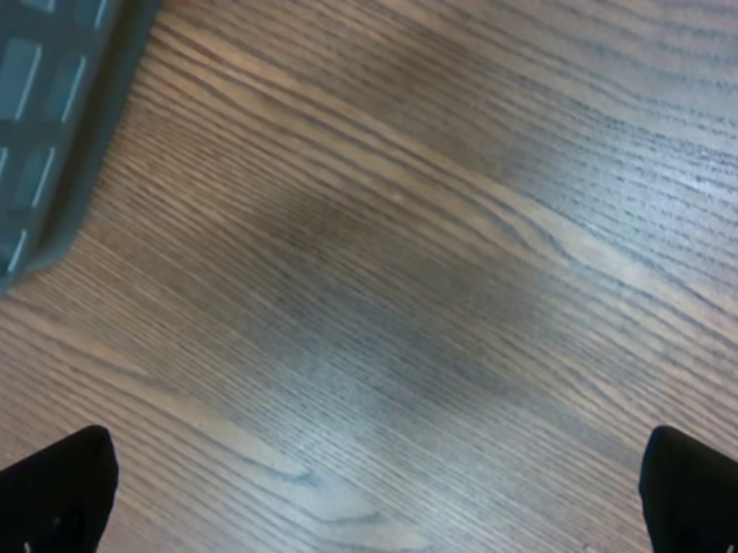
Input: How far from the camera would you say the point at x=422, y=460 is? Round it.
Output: Approximately 0.23 m
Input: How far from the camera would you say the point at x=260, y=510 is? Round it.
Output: Approximately 0.26 m
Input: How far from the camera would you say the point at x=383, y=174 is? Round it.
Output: Approximately 0.21 m
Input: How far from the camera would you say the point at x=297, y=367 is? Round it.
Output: Approximately 0.24 m
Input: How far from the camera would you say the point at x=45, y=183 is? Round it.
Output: Approximately 0.20 m
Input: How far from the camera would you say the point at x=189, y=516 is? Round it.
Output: Approximately 0.27 m
